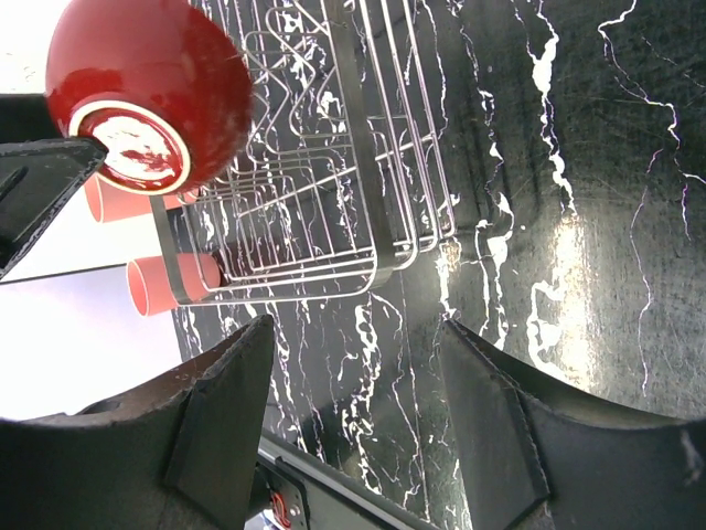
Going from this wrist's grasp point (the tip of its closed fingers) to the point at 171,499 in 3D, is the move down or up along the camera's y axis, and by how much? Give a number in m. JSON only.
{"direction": "down", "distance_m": 0.019}

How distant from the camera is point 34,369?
681 millimetres

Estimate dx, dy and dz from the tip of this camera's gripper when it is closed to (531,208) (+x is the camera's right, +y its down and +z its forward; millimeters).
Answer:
(107, -57, 112)

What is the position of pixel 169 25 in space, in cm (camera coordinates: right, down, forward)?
(-9.5, -12.3, 21.6)

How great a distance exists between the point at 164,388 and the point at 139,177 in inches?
7.56

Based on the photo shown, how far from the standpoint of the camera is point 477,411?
9.8 centimetres

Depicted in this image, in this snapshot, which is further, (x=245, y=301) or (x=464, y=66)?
(x=245, y=301)

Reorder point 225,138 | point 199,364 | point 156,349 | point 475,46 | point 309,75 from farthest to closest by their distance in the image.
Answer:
point 156,349, point 309,75, point 475,46, point 225,138, point 199,364

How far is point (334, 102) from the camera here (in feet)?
1.21

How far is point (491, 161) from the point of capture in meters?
0.27

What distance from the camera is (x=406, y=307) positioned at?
357 millimetres

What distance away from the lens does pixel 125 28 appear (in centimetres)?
20.8

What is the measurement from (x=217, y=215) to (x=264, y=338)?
0.48 m

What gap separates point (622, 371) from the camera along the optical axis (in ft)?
0.80

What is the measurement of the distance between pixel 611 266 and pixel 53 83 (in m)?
0.30

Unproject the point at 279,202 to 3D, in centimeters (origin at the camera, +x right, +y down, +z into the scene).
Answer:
(-8.3, -7.1, 46.1)

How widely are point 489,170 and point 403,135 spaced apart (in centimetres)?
7.7

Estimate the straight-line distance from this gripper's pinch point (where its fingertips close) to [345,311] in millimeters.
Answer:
268

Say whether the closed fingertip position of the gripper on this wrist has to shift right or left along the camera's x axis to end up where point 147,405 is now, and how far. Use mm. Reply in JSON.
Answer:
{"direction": "left", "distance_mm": 35}

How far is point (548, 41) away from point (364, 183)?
0.437 ft

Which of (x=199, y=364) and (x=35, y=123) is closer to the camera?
(x=199, y=364)

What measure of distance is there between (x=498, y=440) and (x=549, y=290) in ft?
0.67

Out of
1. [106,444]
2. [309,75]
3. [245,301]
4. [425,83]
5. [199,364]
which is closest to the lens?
[106,444]

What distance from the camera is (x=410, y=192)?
328 millimetres

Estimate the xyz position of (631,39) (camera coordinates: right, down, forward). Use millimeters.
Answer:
(133, -112, 207)

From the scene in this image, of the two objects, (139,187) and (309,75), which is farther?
(309,75)

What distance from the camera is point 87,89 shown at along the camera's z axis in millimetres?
206
